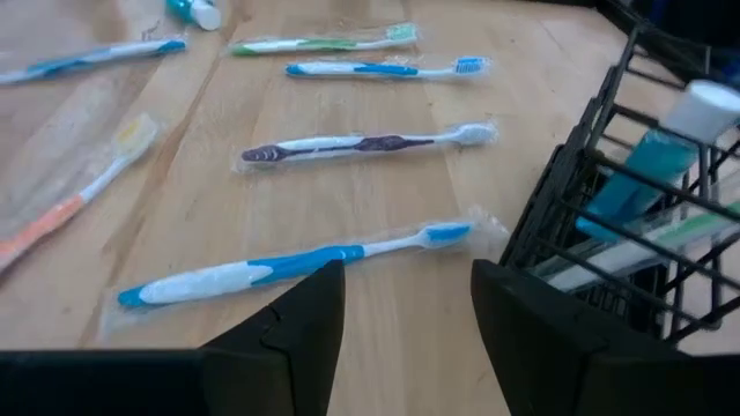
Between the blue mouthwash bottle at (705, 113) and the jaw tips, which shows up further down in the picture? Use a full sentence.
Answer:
In the picture, the jaw tips appear further down.
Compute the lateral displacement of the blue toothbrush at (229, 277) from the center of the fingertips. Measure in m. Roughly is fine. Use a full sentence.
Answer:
Lining my fingers up with the blue toothbrush at (229, 277) takes a sideways move of 0.08 m left.
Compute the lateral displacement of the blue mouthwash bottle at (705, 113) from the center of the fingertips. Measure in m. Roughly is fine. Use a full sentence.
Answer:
Lining my fingers up with the blue mouthwash bottle at (705, 113) takes a sideways move of 0.14 m right.
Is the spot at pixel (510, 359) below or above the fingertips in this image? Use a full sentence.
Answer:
The spot at pixel (510, 359) appears below the fingertips in the image.
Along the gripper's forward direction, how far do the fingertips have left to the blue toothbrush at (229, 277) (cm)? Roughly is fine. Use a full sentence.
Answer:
For the fingertips to be even with the blue toothbrush at (229, 277), the arm must advance 7 cm.
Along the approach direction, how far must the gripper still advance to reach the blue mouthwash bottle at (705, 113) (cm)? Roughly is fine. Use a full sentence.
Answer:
The fingertips would draw even with the blue mouthwash bottle at (705, 113) after a forward move of 7 cm.
